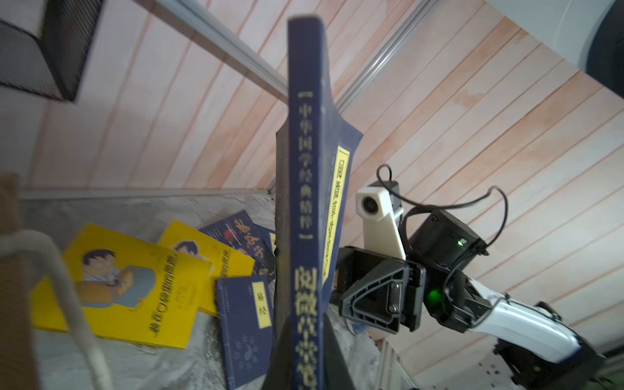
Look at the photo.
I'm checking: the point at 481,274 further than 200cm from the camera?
No.

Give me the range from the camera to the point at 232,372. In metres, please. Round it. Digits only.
0.38

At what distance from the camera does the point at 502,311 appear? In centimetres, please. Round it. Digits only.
30

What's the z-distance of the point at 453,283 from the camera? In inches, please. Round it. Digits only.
11

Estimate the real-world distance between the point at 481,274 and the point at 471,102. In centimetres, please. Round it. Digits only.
50

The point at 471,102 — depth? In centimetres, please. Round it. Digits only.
67

